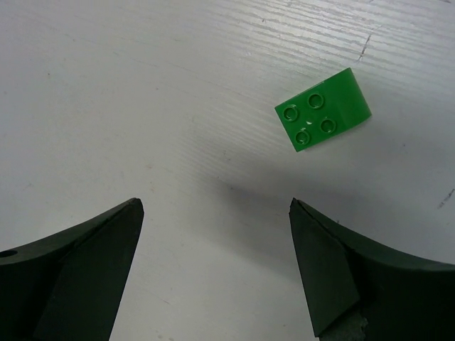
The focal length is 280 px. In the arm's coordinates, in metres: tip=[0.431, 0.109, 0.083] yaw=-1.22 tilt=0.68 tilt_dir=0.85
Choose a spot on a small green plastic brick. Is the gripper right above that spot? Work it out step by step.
Small green plastic brick: at (330, 108)
Spot straight below the gripper: (252, 171)
Gap right in the picture ~ 0.051 m
Gap up in the picture ~ 0.049 m
Picture right, in the arm's axes = (cos(yaw), sin(yaw)) = (cos(-1.22), sin(-1.22)) = (0.344, -0.939)
Picture up, in the arm's axes = (-sin(yaw), cos(yaw)) = (0.939, 0.344)
Move = gap right * picture right + gap up * picture up = 0.051 * (0.344, -0.939) + 0.049 * (0.939, 0.344) = (0.064, -0.031) m
New position = tip + move = (0.431, 0.109) + (0.064, -0.031) = (0.495, 0.078) m
Length of the move = sqrt(0.064**2 + (-0.031)**2) = 0.071 m
Lined up (within 0.02 m)? 0.071 >= 0.02, so no
